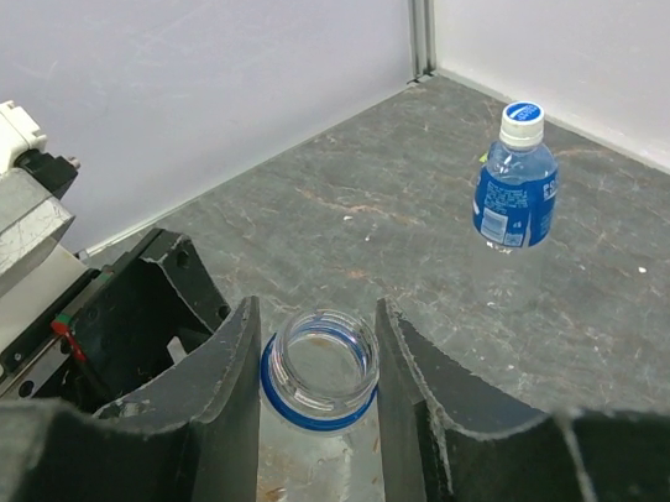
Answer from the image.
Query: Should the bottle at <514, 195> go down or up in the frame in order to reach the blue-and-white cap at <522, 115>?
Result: up
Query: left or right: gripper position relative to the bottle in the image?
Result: left
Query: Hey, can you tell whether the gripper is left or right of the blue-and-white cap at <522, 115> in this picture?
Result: left
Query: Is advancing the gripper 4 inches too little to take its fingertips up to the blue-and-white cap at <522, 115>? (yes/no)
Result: yes
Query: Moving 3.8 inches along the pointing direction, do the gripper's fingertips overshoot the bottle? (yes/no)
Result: no
